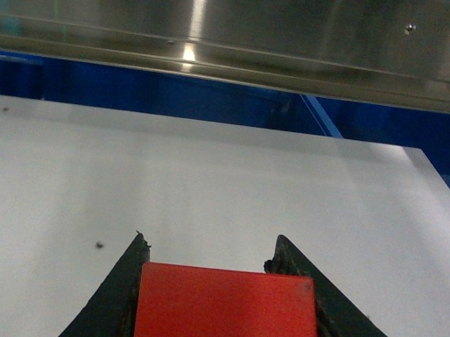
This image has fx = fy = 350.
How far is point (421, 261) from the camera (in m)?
0.33
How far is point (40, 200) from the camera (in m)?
0.31
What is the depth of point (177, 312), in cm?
6.7
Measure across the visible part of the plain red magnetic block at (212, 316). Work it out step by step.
Actual size ≈ 3.9 cm
Opposite edges: (137, 316), (314, 316)
Apparent size = 314 − 137 = 177 px
